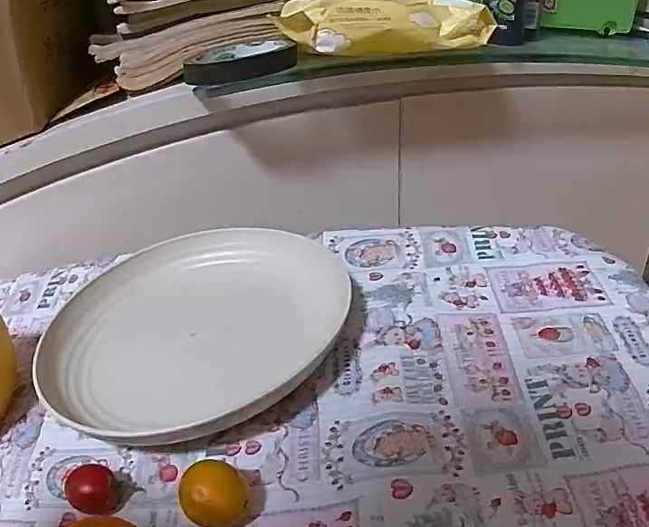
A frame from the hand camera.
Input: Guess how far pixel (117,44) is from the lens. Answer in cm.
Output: It's roughly 46.6 centimetres from the lens.
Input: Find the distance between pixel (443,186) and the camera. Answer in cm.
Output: Looks like 57.7 centimetres.
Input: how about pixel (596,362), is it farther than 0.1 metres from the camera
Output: Yes
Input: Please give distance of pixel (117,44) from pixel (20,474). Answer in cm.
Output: The distance is about 37.4 centimetres.
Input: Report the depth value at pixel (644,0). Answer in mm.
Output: Estimated at 619 millimetres.
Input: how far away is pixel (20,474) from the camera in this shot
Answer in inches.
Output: Depth: 10.0 inches.
